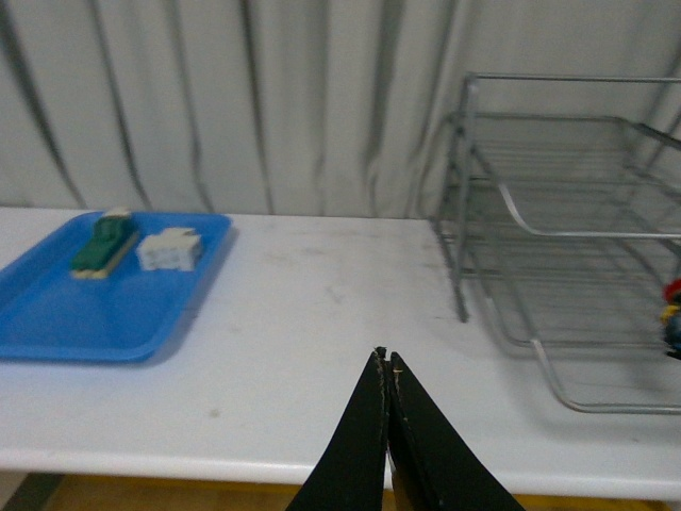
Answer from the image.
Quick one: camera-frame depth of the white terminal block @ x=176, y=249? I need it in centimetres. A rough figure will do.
58cm
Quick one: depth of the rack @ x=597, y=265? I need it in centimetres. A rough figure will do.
62cm
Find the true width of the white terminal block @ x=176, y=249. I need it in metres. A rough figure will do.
0.09m
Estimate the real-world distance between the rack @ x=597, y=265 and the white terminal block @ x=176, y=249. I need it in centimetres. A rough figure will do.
60cm
